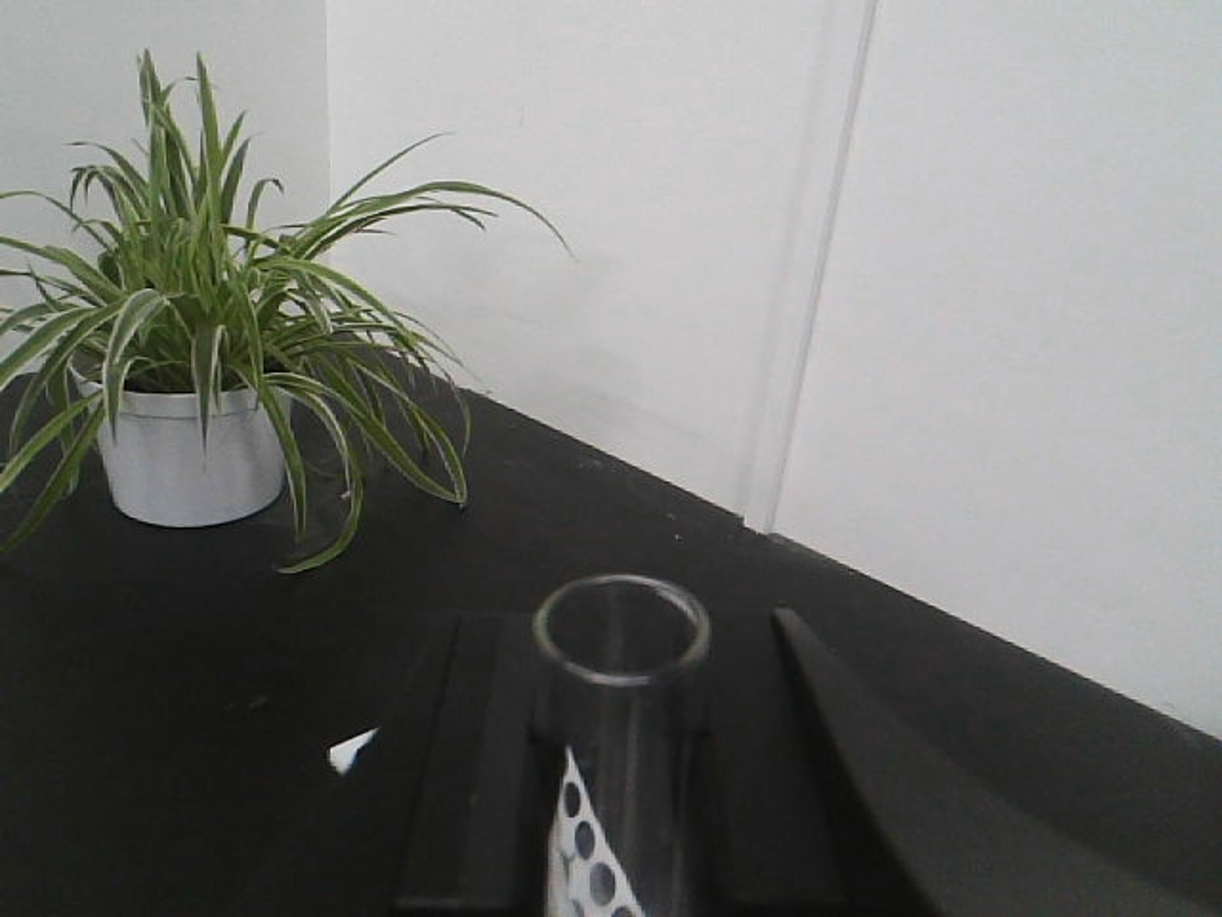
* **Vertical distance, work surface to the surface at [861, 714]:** 375 millimetres.
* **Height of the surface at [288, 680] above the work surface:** 0 millimetres.
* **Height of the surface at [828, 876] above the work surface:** 374 millimetres.
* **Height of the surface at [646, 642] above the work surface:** 370 millimetres.
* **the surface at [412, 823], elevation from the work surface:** 371 millimetres.
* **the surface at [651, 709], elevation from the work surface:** 372 millimetres.
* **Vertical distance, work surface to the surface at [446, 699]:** 368 millimetres.
